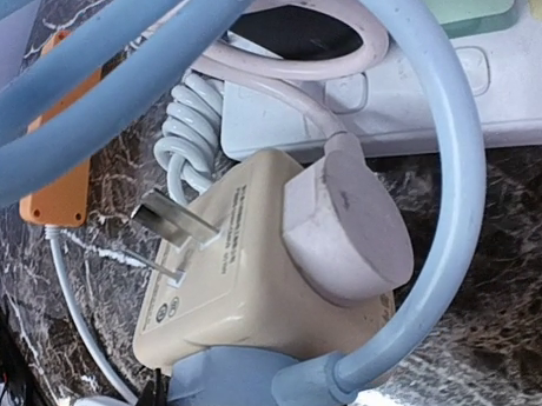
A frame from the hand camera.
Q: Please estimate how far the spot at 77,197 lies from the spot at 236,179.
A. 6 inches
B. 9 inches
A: B. 9 inches
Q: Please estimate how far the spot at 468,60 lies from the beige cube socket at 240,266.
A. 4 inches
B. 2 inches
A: A. 4 inches
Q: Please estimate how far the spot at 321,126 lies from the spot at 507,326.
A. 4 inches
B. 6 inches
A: A. 4 inches
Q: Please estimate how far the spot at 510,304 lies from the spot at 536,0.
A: 4 inches.
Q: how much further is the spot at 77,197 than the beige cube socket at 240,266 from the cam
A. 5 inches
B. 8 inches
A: B. 8 inches
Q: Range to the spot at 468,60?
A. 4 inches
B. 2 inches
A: A. 4 inches
